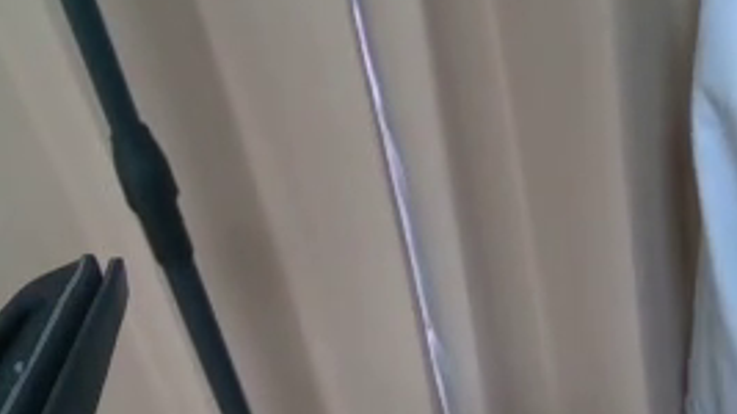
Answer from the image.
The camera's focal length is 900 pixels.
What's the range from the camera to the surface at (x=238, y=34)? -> Close to 76.6 cm.
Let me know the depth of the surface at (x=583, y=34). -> Estimated at 75.9 cm.
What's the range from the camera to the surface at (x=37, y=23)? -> 71.5 cm.
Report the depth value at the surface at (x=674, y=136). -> It's about 82.4 cm away.
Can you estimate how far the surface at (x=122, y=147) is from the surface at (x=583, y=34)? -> Close to 39.2 cm.
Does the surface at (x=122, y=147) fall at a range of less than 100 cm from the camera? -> yes
